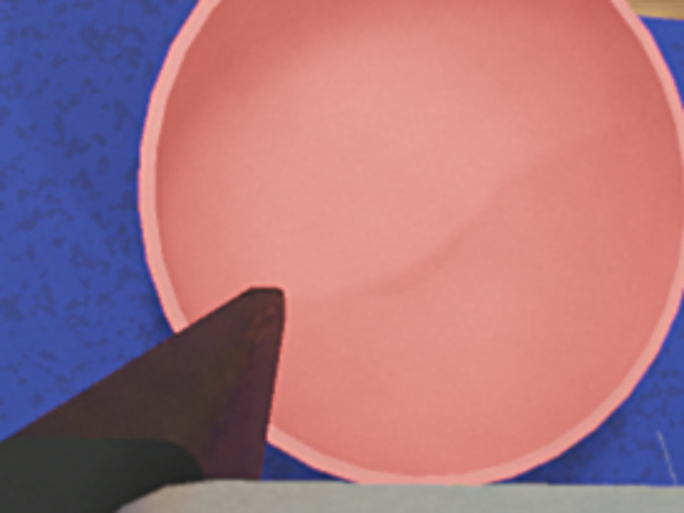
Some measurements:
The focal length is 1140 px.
1. If I'm looking through this camera, how far away is the spot at (558, 278)? Tell me briefly.
It's 29.5 cm away.
2. Give me the depth of the bowl located at (425, 187). Tell me briefly.
Its depth is about 29.9 cm.
3. Give me the depth of the spot at (281, 420). Tell me briefly.
Looks like 25.3 cm.
